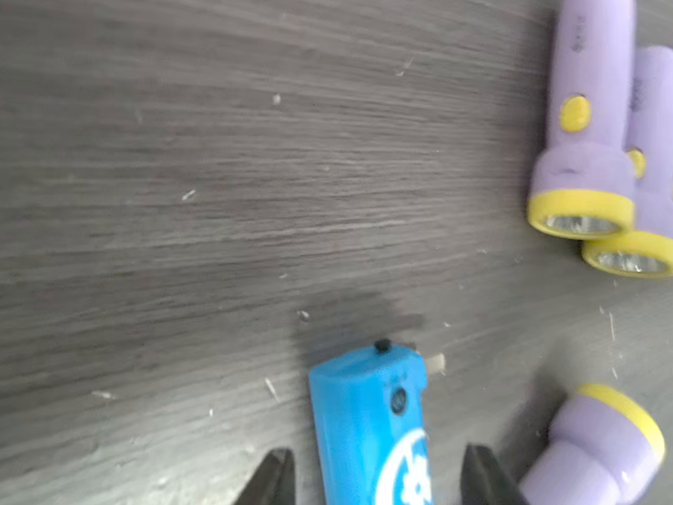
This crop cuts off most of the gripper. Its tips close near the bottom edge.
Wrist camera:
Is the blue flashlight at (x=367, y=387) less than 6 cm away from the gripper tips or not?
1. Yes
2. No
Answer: 1
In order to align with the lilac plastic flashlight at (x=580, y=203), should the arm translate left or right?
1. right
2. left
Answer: 1
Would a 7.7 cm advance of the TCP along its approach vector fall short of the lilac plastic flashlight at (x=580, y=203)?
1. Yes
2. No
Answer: 1
